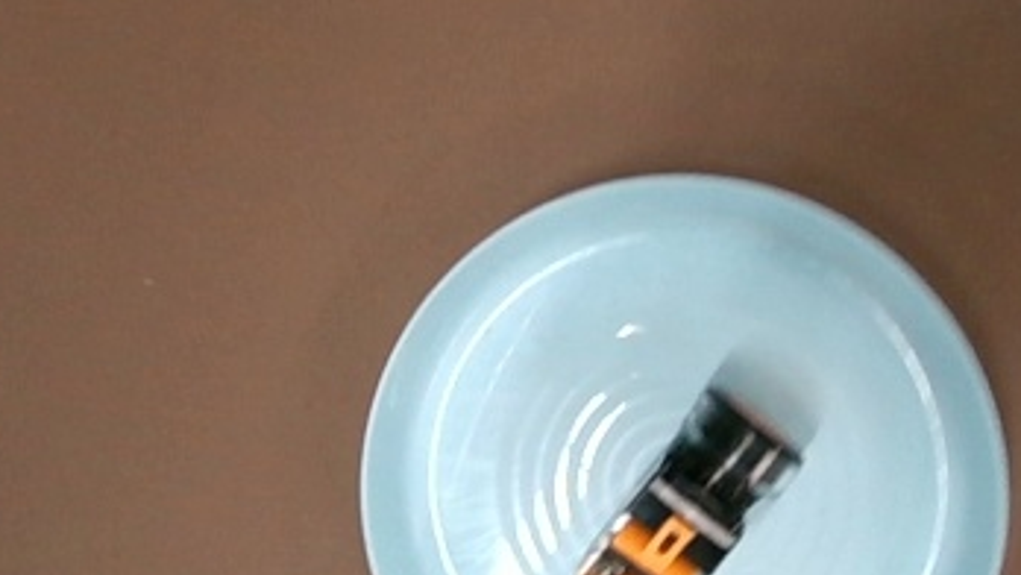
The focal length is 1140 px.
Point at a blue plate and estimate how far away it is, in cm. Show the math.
Location: (547, 376)
Edge pixels: (365, 494), (1004, 494)
Size in the image = 1004 - 365 = 639 px
Actual size ~ 18.5 cm
Distance = focal length * actual size / size in the image = 1140 * 18.5 / 639 = 33.0 cm
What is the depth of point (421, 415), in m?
0.335
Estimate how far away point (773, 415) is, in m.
0.334
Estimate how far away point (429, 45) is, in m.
0.337
